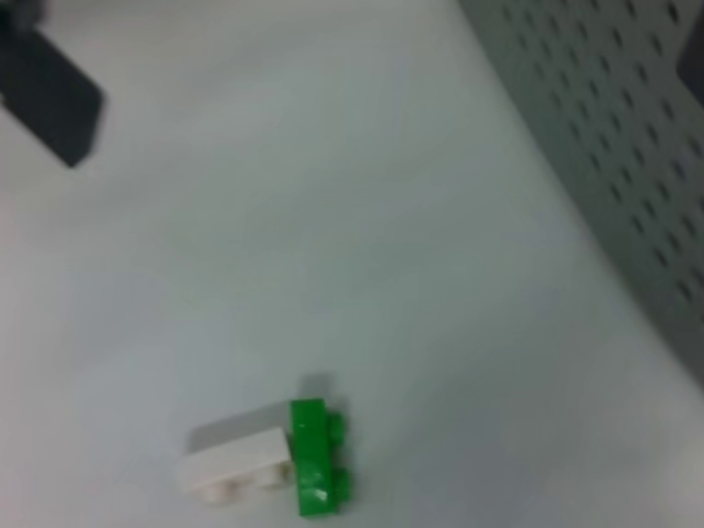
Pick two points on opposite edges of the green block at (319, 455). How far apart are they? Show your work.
Real size ≈ 3.0 cm
Opposite edges: (314, 400), (326, 513)
Size in the image = √((326 - 314)² + (513 - 400)²) = 114 px
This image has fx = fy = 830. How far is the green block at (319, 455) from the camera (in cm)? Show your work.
Depth = focal length · real size / size in the image = 830 · 3.0 / 114 = 21.8 cm
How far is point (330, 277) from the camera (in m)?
0.253
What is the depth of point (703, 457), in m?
0.228
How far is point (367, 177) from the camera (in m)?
0.263
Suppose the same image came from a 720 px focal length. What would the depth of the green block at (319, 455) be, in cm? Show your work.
Depth = focal length · real size / size in the image = 720 · 3.0 / 114 = 18.9 cm
